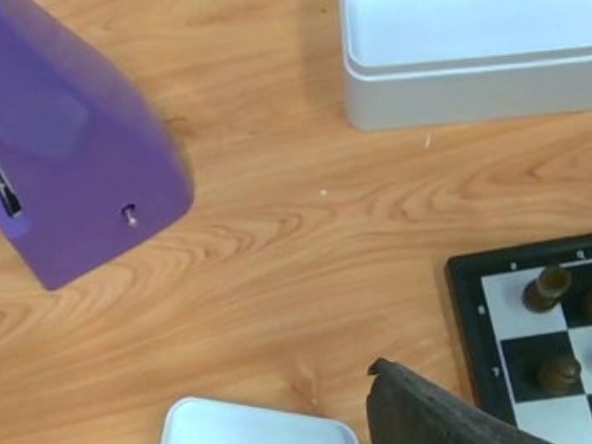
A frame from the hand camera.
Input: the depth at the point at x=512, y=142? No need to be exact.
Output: 0.43 meters
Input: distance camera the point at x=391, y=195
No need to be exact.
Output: 0.42 meters
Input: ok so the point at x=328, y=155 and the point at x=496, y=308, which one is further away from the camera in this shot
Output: The point at x=328, y=155
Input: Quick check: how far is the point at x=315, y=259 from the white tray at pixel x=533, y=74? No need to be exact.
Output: 0.14 meters
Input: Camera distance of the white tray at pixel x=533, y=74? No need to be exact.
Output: 0.39 meters
